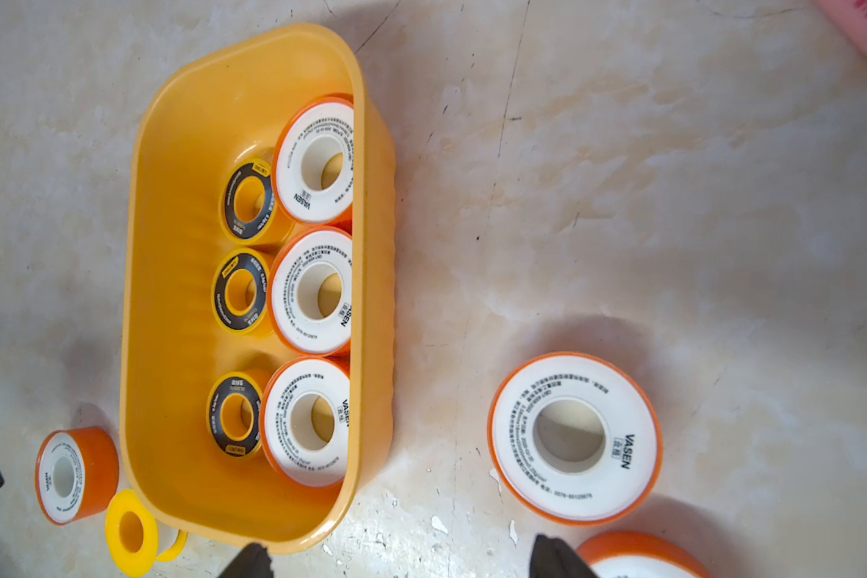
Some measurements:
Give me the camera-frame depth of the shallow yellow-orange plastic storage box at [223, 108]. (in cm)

27 cm.

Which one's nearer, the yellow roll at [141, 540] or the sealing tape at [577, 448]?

The sealing tape.

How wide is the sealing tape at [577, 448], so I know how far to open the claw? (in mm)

72 mm.

